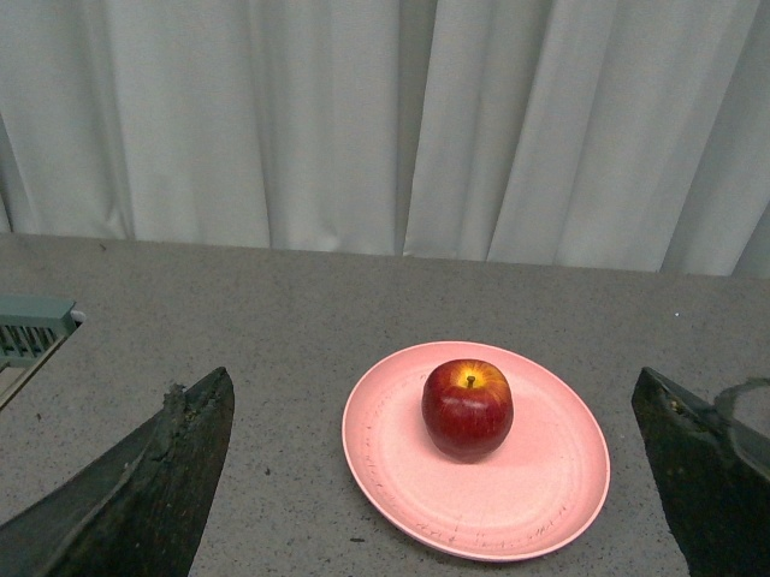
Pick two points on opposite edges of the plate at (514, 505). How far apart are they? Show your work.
True size ≈ 22.2 cm
Opposite edges: (345, 407), (605, 494)
Apparent size = sqrt((605 - 345)^2 + (494 - 407)^2) = 274 px
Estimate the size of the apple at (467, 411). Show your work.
True size ≈ 8.4 cm
Opposite edges: (467, 358), (467, 460)
Apparent size = 460 - 358 = 102 px
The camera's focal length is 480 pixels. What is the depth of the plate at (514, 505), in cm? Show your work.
Depth = focal length * true size / apparent size = 480 * 22.2 / 274 = 38.9 cm
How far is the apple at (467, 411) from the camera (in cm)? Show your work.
Depth = focal length * true size / apparent size = 480 * 8.4 / 102 = 39.5 cm
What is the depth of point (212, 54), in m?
0.577
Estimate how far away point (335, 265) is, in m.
0.693
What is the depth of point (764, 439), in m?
0.076
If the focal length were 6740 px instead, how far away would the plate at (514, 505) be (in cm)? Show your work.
Depth = focal length * true size / apparent size = 6740 * 22.2 / 274 = 546.1 cm
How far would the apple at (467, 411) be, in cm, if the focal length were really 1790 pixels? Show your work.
Depth = focal length * true size / apparent size = 1790 * 8.4 / 102 = 147.4 cm
